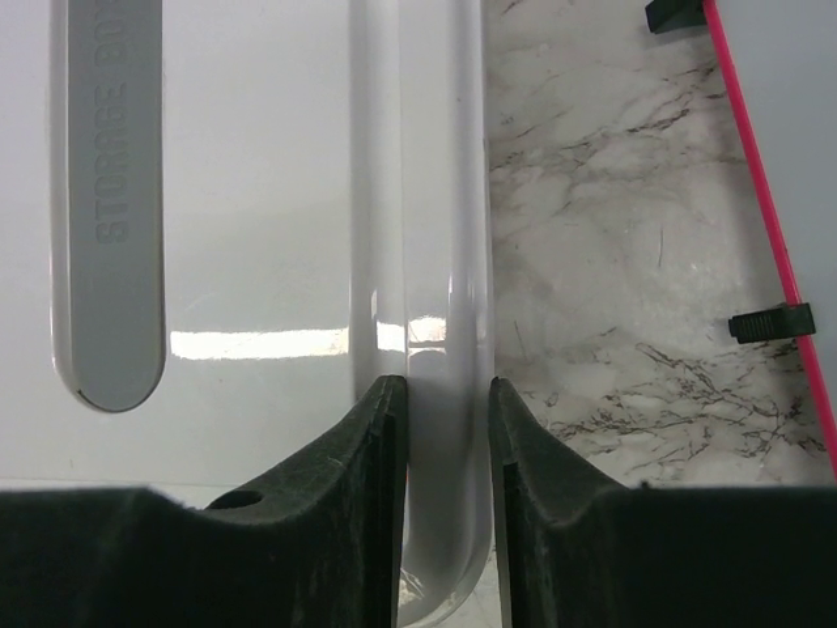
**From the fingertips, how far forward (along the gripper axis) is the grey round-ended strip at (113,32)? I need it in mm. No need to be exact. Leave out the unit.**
91

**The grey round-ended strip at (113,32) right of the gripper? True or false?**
false

